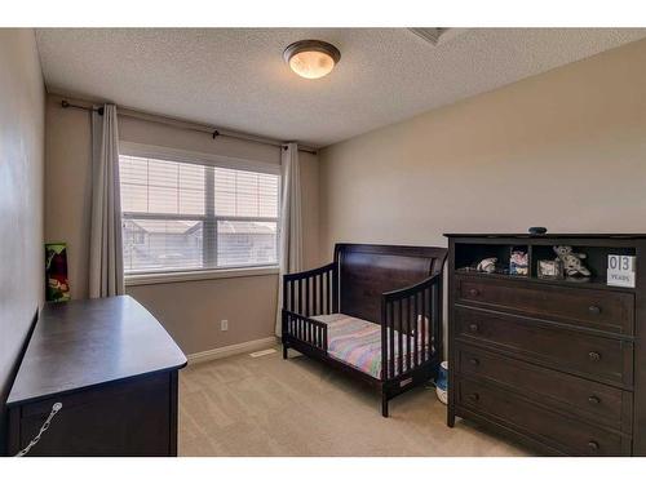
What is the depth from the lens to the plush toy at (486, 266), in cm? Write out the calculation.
Edge pixels: (476, 265), (495, 265)
True size parallel to the image plane ≈ 12.0 cm
Size in pixels = 495 - 476 = 19 px
Focal length ≈ 330 px
Distance = focal length · true size / size in pixels = 330 · 12.0 / 19 = 208.4 cm
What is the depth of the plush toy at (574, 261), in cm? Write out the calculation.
Edge pixels: (553, 246), (590, 276)
True size parallel to the image plane ≈ 26.2 cm
Size in pixels = √((590 - 553)² + (276 - 246)²) = 48 px
Distance = focal length · true size / size in pixels = 330 · 26.2 / 48 = 180.1 cm
